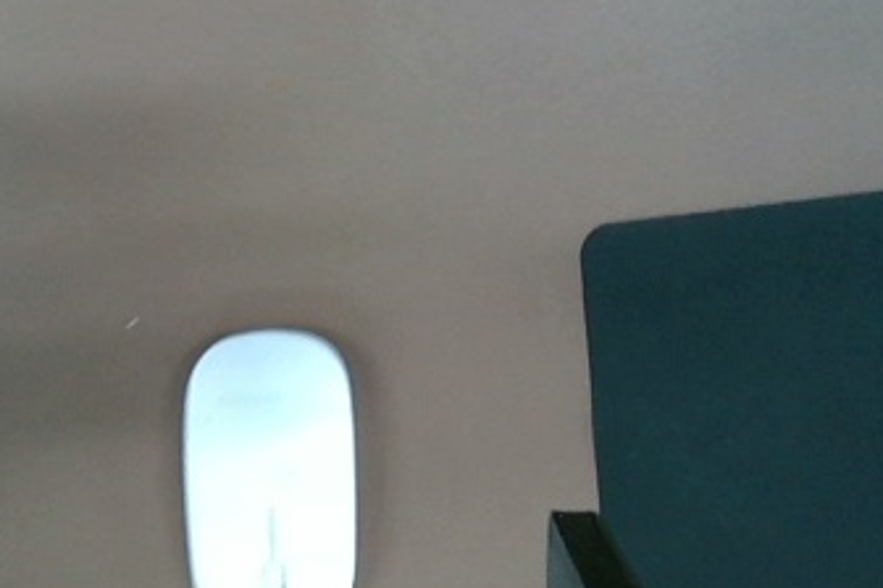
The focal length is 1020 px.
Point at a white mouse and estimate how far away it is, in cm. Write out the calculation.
Pixel: (269, 400)
Opposite edges: (185, 481), (353, 481)
Span in pixels = 353 - 185 = 168 px
Physical span ≈ 6.0 cm
Distance from the camera = focal length · physical span / span in pixels = 1020 · 6.0 / 168 = 36.4 cm
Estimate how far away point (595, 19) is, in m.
0.35
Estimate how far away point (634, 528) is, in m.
0.38
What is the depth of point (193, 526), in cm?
36.5
